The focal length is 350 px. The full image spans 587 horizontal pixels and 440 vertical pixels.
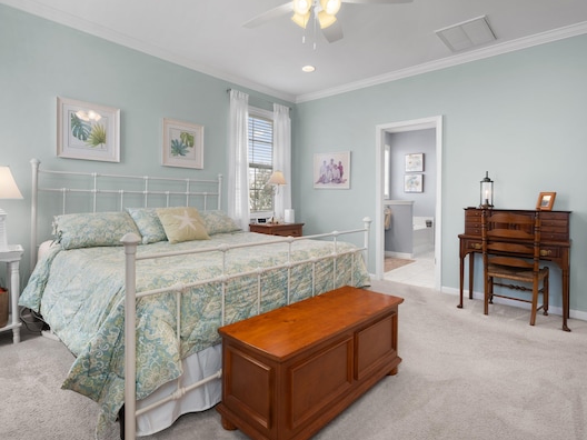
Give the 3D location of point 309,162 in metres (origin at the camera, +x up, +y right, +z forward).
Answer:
(0.91, 0.25, 5.51)

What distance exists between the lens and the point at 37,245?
118 inches

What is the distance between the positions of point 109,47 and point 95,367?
321 centimetres

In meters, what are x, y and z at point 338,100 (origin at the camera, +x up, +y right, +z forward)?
(1.75, 0.66, 5.11)

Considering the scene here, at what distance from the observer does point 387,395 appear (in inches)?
80.4

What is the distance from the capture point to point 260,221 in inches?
197

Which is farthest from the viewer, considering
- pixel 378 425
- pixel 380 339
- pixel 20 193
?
pixel 20 193

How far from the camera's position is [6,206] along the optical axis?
2.90m

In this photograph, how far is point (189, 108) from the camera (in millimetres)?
4139

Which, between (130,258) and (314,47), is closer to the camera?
(130,258)

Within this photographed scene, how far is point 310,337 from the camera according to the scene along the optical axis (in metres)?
1.65

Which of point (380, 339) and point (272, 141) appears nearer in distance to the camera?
point (380, 339)

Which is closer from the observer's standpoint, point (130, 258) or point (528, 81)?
point (130, 258)

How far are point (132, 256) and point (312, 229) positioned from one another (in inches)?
167

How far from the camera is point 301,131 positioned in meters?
5.58

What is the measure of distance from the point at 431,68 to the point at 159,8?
308 cm

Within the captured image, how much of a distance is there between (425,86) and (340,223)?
2.13 meters

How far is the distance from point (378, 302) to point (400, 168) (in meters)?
6.47

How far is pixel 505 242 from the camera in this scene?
3.46 metres

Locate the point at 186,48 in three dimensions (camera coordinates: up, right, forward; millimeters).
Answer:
(1868, -1171, 3749)

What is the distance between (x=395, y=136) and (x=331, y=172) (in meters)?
3.69

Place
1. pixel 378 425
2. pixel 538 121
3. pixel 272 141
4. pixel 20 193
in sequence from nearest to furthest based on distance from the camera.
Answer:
pixel 378 425, pixel 20 193, pixel 538 121, pixel 272 141

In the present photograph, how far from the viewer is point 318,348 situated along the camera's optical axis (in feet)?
5.39
